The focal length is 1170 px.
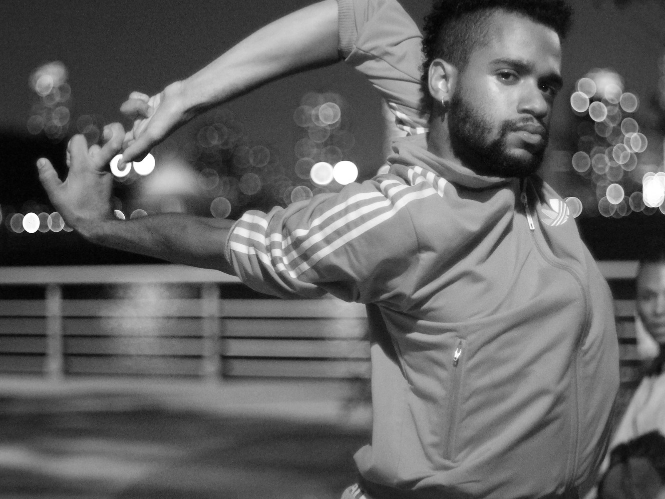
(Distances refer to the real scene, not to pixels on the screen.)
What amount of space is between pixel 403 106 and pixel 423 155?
31cm

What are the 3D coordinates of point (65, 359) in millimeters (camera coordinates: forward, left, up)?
(20427, 4647, -1907)

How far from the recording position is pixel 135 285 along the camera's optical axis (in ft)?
191

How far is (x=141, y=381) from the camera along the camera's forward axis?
11559 mm

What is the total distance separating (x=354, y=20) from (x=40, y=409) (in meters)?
8.28

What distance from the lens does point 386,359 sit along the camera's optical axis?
1.96m

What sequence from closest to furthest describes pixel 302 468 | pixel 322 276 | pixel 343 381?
1. pixel 322 276
2. pixel 302 468
3. pixel 343 381

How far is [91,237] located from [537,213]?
0.78 m

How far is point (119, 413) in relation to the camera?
31.3 feet

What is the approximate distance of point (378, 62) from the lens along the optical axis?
86.3 inches

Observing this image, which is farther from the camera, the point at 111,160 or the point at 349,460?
the point at 349,460

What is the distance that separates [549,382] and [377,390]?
29 cm

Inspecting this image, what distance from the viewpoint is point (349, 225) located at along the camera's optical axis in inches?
70.8

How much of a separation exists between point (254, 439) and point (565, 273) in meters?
6.52

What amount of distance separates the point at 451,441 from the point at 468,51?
64 centimetres

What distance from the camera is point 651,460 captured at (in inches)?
127

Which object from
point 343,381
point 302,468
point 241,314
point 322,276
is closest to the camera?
point 322,276

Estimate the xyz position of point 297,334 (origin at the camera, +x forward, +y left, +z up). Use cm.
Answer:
(1211, 36, -88)

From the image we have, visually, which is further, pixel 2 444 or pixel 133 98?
pixel 2 444

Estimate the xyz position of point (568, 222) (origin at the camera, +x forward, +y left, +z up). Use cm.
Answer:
(204, -42, 5)

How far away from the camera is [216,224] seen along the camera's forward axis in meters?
1.98

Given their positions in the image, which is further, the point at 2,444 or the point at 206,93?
the point at 2,444

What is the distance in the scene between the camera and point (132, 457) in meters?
7.54
